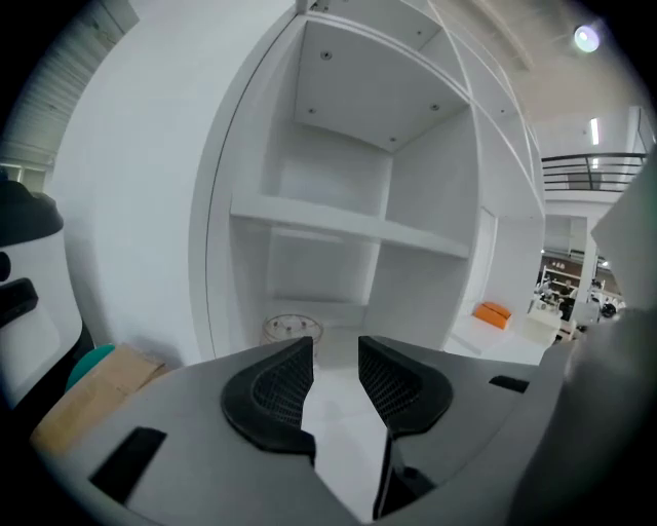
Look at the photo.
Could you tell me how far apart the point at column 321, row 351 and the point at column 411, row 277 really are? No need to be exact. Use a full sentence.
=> The point at column 321, row 351 and the point at column 411, row 277 are 0.23 m apart.
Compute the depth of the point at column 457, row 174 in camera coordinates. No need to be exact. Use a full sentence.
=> Along the camera's viewing axis, the point at column 457, row 174 is 0.17 m out.
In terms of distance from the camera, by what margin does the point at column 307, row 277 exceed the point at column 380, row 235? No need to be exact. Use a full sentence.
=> The point at column 307, row 277 is farther from the camera than the point at column 380, row 235 by 0.25 m.
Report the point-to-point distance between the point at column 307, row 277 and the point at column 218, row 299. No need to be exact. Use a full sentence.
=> distance from the point at column 307, row 277 to the point at column 218, row 299 is roughly 0.27 m
